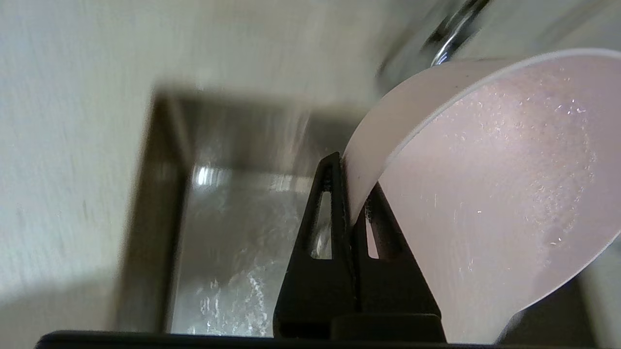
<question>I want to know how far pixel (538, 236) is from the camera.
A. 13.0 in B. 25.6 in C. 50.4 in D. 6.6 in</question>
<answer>D</answer>
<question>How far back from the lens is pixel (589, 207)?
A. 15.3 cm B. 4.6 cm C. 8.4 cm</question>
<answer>A</answer>
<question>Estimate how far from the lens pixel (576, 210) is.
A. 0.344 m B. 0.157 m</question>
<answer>B</answer>
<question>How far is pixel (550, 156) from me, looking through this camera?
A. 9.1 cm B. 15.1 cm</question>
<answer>B</answer>
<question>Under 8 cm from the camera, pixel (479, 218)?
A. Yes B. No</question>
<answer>B</answer>
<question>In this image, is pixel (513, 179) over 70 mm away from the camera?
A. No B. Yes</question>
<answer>B</answer>
